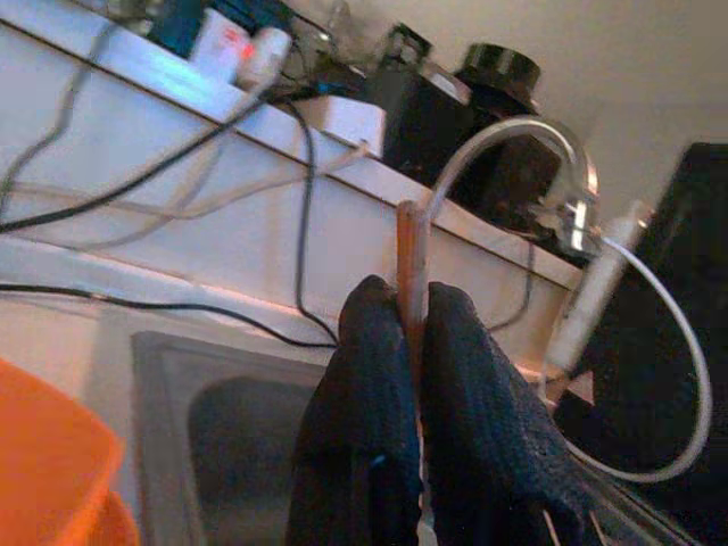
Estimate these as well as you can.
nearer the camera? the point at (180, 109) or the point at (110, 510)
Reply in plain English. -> The point at (110, 510), I think.
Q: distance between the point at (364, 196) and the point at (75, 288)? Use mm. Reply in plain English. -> Looks like 317 millimetres.
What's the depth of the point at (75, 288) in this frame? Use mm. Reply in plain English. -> It's about 428 millimetres away.
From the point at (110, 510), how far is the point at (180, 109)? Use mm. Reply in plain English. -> Estimated: 347 millimetres.
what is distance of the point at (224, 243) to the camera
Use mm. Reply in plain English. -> 494 millimetres.
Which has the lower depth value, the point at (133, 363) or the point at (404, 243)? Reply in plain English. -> The point at (404, 243) is closest.
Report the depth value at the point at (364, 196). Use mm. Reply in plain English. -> 550 millimetres from the camera.
